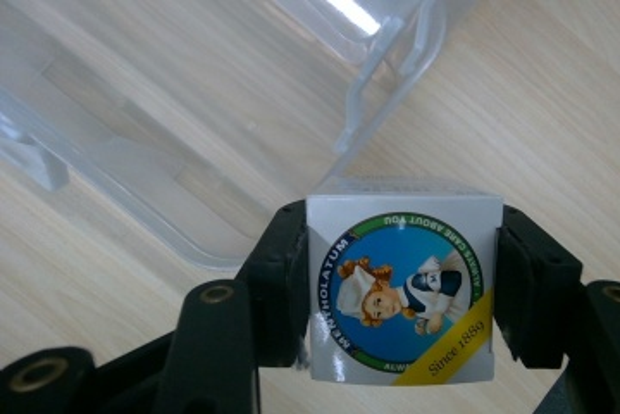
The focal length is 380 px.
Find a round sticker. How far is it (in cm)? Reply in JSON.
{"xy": [398, 280], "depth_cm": 8.1}
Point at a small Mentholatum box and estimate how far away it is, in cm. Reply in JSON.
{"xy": [403, 230], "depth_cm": 8.0}
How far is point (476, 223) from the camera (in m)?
0.082
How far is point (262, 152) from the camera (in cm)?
28.6
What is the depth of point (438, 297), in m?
0.081
